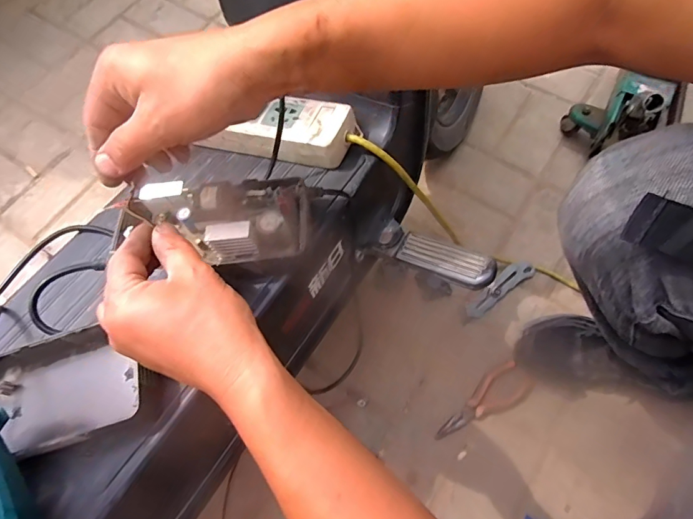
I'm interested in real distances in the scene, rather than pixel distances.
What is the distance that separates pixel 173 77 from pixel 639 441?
689 mm

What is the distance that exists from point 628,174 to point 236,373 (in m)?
0.285

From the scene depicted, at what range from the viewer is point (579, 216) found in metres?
0.317

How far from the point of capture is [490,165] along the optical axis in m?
0.790

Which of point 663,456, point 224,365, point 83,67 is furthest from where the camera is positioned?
point 83,67

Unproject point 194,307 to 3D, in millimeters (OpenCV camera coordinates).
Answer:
(-89, 28, 255)

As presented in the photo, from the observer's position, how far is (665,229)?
0.260 m

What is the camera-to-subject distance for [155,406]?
0.345m

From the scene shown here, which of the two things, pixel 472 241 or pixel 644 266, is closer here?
pixel 644 266

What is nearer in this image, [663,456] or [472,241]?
[663,456]

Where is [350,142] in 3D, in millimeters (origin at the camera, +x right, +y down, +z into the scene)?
(4, -114, 421)

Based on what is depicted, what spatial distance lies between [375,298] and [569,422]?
0.330 metres

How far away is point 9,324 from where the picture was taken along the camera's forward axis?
39.6cm

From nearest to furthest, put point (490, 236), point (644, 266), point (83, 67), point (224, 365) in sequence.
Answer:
point (224, 365)
point (644, 266)
point (490, 236)
point (83, 67)

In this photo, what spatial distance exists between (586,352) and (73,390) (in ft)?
2.075

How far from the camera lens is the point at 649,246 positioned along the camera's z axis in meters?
0.264

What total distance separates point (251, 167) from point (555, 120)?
630 mm

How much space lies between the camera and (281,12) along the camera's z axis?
250 millimetres

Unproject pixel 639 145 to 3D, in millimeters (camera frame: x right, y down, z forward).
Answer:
(204, -80, 293)

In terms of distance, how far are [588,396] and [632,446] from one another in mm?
79

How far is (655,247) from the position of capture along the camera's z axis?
0.264 m

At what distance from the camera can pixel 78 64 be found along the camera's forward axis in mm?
941
